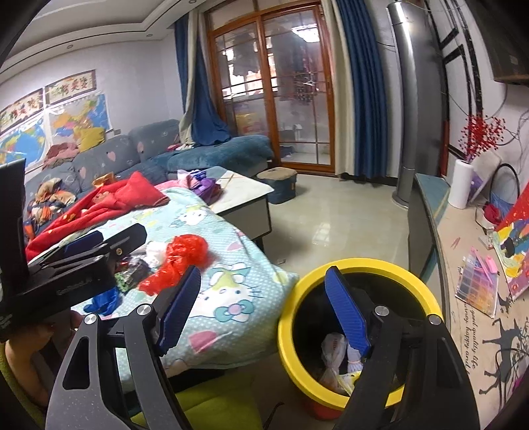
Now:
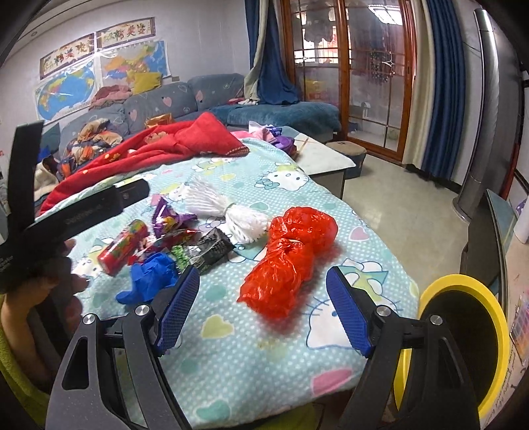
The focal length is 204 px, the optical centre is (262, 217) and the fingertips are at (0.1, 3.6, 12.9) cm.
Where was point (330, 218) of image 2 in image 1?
[198, 238]
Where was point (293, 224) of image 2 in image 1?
[175, 246]
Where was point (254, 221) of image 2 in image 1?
[161, 250]
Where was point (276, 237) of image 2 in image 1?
[167, 256]
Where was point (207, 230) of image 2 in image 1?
[135, 261]
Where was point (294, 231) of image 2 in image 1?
[176, 250]
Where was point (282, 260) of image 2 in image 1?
[168, 269]
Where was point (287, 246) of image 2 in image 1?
[171, 260]
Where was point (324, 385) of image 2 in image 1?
[198, 342]
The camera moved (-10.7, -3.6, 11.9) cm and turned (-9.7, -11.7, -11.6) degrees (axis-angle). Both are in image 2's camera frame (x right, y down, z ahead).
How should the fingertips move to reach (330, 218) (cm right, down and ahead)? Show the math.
Match in image 1: (198, 238)
Lens distortion: too large to triangulate
Depth ≈ 20.5 cm
Right of the camera ≈ 7.1 cm
Down from the camera ≈ 0.1 cm
From the fingertips = (right, down, depth) - fingertips = (7.1, 0.1, 20.5) - (0.1, 3.6, 12.9) = (7.0, -3.5, 7.6) cm
Between the fingers? no
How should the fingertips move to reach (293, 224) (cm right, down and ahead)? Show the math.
Match in image 1: (175, 246)
Lens distortion: too large to triangulate
Depth ≈ 20.4 cm
Right of the camera = (x - centre x) · depth / focal length = (293 - 262) · 20.4 / 204 = 3.1 cm
Down from the camera = (y - centre y) · depth / focal length = (224 - 217) · 20.4 / 204 = 0.7 cm
From the fingertips = (right, down, depth) - fingertips = (3.1, 0.7, 20.4) - (0.1, 3.6, 12.9) = (3.0, -2.9, 7.5) cm
Between the fingers? no
